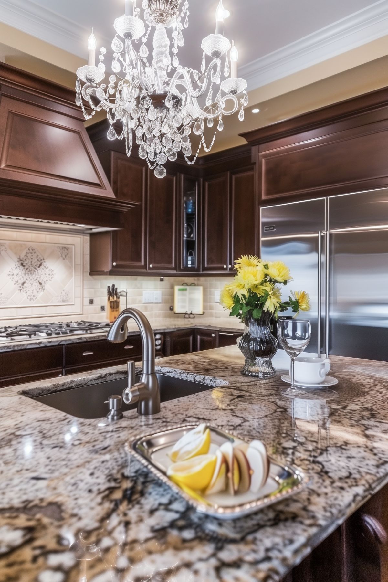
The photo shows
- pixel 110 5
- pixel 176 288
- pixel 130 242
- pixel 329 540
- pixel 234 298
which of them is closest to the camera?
pixel 329 540

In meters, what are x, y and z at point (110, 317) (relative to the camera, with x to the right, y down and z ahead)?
(-0.78, 0.25, 3.66)

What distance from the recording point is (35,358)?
2539 mm

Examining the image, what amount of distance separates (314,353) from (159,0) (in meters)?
2.33

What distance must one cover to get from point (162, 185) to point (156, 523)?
11.9 ft

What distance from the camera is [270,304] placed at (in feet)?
4.49

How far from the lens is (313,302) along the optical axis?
113 inches

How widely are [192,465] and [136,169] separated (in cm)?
340

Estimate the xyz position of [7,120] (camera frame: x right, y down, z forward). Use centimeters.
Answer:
(-122, -111, 254)

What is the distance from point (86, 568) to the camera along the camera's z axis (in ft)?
1.54

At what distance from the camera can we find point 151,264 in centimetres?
380

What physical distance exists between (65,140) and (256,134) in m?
1.57

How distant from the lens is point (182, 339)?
374 centimetres

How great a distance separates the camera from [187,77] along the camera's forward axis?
2.03m

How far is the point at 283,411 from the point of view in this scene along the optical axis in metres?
1.07

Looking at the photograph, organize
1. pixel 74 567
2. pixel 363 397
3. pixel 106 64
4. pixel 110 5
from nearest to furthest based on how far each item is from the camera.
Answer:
1. pixel 74 567
2. pixel 363 397
3. pixel 110 5
4. pixel 106 64

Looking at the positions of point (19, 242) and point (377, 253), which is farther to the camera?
point (19, 242)

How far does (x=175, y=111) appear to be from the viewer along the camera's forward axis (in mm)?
2137

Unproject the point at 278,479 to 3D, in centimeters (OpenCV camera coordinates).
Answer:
(14, 30, 63)

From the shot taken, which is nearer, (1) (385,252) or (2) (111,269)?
(1) (385,252)

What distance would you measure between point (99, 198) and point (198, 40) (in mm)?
1351

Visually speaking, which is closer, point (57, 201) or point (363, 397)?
point (363, 397)

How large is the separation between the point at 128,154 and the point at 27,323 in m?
1.81
